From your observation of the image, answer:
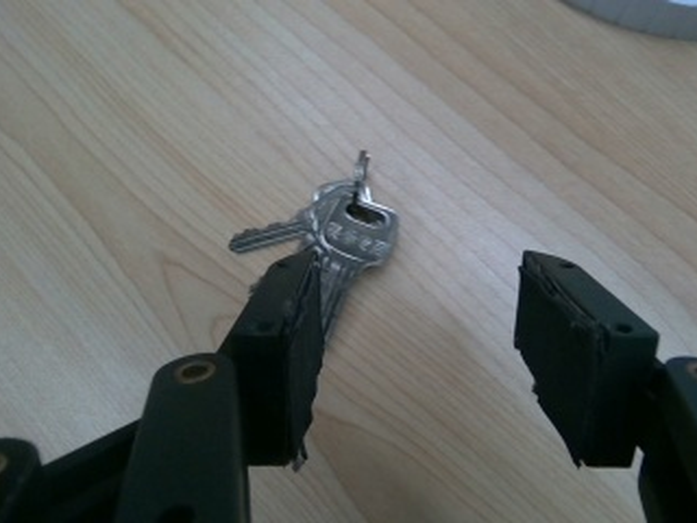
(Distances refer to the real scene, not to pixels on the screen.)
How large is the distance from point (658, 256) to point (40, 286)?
0.215 m

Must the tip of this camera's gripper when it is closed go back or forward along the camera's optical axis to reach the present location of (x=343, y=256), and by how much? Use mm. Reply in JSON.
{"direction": "forward", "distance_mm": 42}

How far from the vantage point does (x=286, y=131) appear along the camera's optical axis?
0.175m

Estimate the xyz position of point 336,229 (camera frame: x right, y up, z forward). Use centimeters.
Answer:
(-0.4, 1.0, 15.4)

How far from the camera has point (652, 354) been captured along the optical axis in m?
0.067

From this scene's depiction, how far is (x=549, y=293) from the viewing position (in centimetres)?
8.6

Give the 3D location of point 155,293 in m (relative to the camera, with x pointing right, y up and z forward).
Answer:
(-0.067, -0.011, 0.170)

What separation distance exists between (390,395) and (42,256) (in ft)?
0.444

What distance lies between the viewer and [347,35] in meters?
0.179

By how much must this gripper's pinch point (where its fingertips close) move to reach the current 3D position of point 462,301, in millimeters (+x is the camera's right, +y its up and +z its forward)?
(22, -7, 43)

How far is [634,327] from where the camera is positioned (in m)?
0.069

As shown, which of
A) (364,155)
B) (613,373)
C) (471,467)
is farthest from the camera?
(364,155)

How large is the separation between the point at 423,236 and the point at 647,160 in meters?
0.082

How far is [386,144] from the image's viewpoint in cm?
16.9

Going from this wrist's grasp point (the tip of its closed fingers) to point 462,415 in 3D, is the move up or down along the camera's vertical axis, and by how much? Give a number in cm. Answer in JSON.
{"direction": "down", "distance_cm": 4.2}

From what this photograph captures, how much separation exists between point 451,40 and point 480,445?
14.3cm

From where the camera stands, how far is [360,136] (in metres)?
0.171

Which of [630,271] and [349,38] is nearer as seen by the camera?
[630,271]

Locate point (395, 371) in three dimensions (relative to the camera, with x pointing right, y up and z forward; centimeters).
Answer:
(1.6, -3.6, 15.4)

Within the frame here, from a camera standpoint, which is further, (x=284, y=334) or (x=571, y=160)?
(x=571, y=160)

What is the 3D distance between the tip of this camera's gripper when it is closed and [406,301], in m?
0.047

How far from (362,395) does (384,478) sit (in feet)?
0.086

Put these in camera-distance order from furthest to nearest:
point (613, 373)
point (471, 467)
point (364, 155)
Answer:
point (364, 155) → point (471, 467) → point (613, 373)

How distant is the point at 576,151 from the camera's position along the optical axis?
0.159 metres

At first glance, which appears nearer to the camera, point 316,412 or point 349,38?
point 316,412

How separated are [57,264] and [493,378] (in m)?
0.158

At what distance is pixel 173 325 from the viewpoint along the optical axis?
0.167 meters
